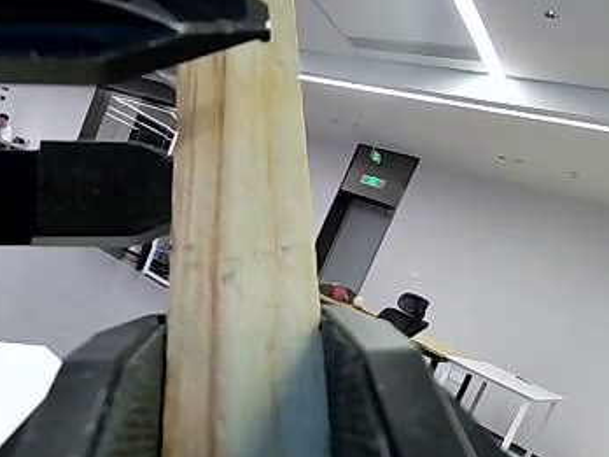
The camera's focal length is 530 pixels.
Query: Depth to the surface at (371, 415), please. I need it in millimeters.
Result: 65 mm
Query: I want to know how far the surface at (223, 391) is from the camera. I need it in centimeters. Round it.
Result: 9 cm
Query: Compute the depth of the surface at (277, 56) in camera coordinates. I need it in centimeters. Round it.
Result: 12 cm
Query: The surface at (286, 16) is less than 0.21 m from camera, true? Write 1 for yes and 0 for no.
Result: 1
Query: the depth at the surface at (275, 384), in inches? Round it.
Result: 3 in
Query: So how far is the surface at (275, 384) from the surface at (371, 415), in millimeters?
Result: 26 mm
